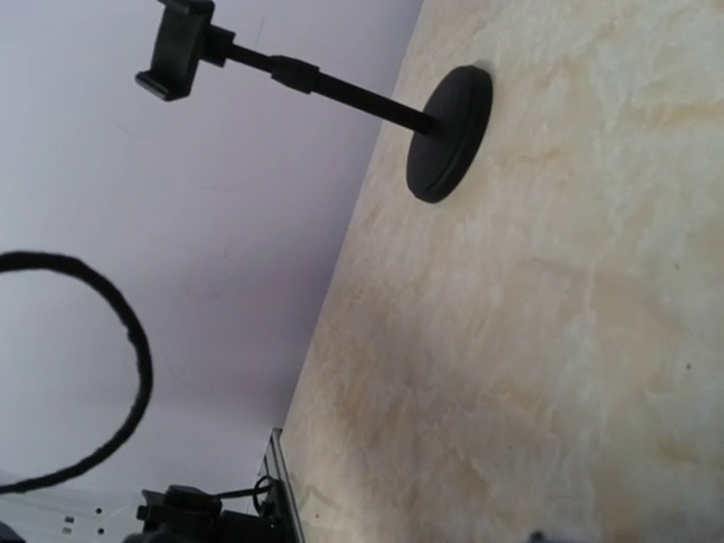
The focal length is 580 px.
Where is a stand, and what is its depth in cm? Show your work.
Pixel: (450, 125)
Endpoints: (156, 43), (480, 143)
Apparent size = √((480 - 156)² + (143 - 43)²) = 339 px
Physical size ≈ 23.6 cm
Depth = focal length × physical size / apparent size = 580 × 23.6 / 339 = 40.4 cm
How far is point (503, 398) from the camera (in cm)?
27.9
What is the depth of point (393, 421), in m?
0.400
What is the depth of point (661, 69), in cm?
23.0
